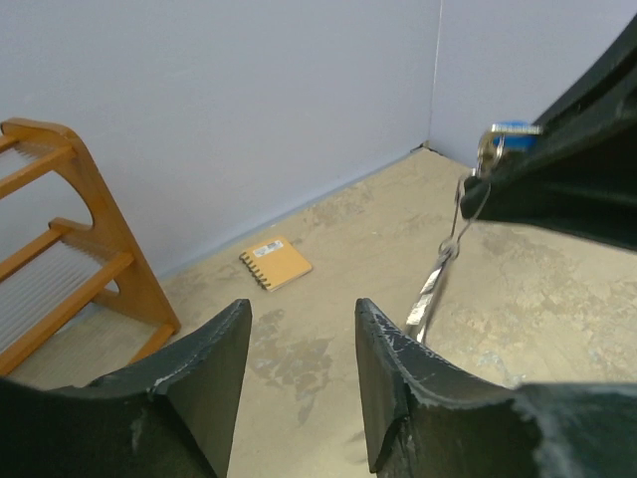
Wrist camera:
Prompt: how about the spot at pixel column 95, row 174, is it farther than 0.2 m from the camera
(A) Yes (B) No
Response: A

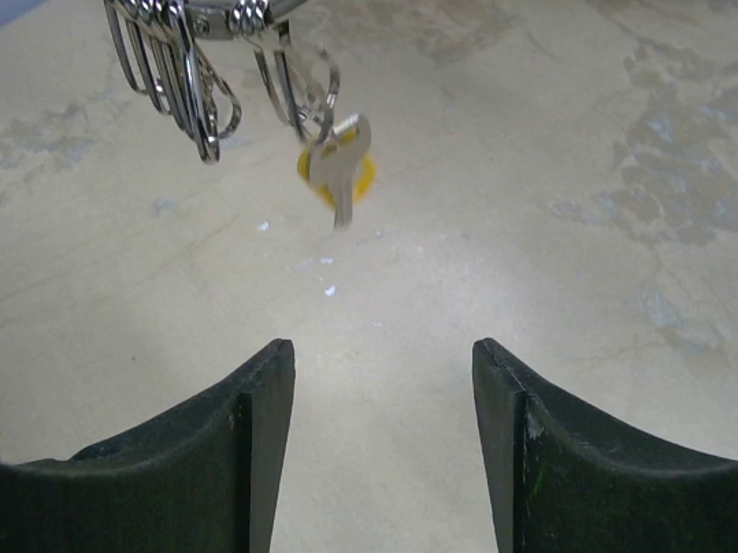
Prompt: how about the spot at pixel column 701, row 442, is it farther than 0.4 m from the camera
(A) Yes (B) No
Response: B

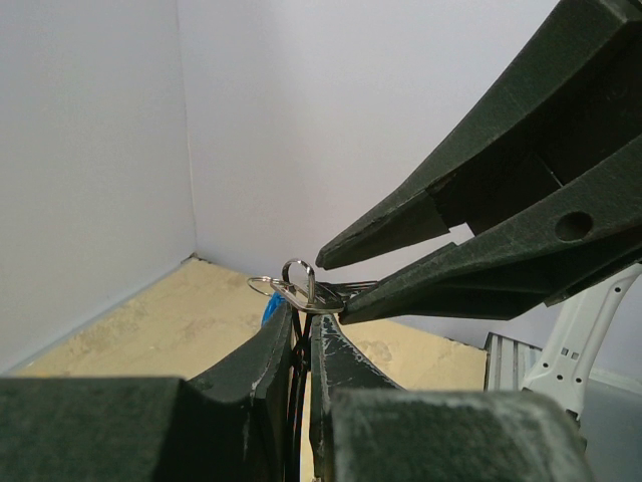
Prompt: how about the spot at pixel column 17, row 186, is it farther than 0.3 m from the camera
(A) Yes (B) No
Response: A

